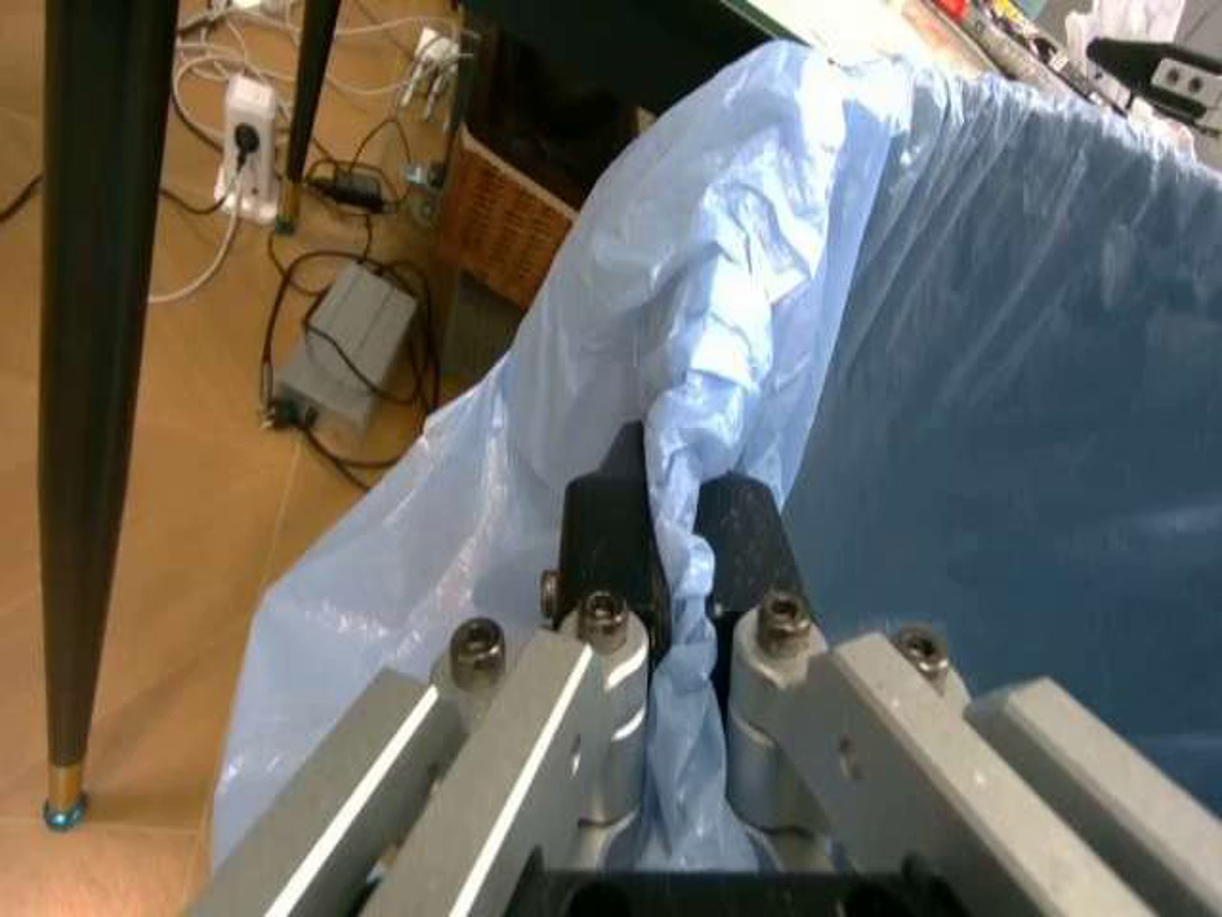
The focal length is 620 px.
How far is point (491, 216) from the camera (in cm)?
99.3
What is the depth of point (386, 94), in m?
1.418
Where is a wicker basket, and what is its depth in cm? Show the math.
Position in the image: (506, 224)
Edge pixels: (460, 267), (524, 174)
Size in the image = √((524 − 460)² + (267 − 174)²) = 113 px
Real size ≈ 17.6 cm
Depth = focal length × real size ÷ size in the image = 620 × 17.6 ÷ 113 = 96.6 cm
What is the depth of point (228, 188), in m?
1.044
